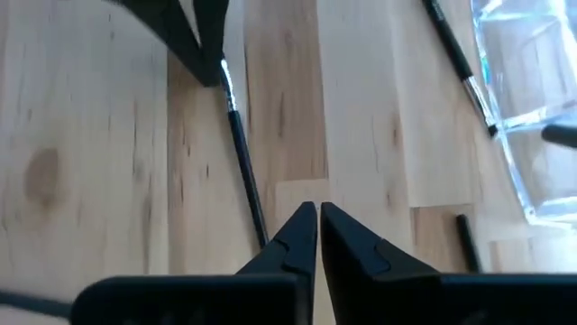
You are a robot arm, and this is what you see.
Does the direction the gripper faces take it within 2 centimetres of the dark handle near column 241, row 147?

no

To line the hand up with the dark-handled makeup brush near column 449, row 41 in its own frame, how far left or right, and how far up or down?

right 8 centimetres, then up 6 centimetres

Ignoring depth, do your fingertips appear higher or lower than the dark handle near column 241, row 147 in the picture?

lower

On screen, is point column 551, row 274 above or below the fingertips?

below

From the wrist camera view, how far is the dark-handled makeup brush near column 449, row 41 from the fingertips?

14 centimetres

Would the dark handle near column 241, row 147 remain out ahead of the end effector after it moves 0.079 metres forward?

no

